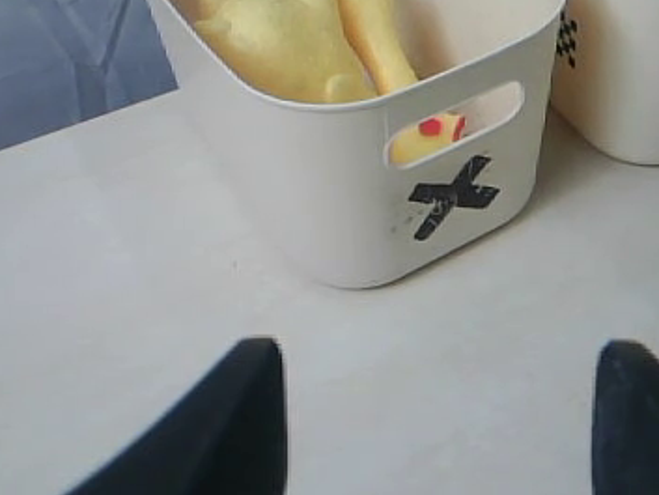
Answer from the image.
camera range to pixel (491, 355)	19 in
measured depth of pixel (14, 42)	30 in
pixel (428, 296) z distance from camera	20 in
